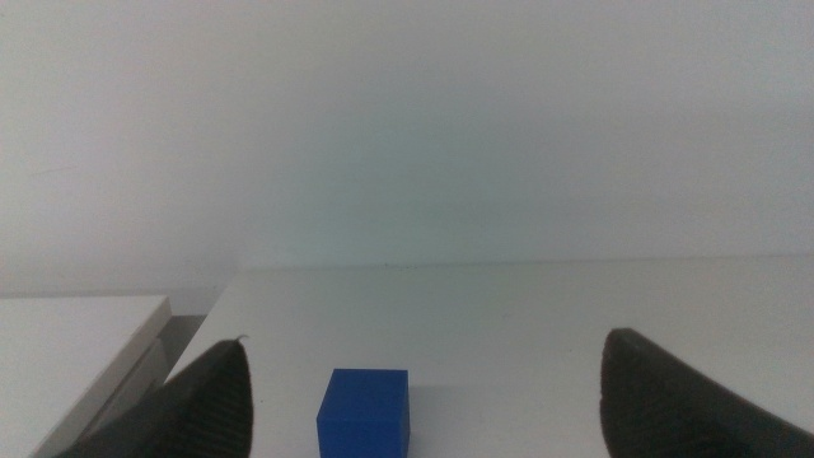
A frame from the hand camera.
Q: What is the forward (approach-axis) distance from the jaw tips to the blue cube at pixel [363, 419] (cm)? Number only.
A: 17.0
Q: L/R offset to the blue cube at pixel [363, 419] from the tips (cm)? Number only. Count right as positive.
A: -2.9
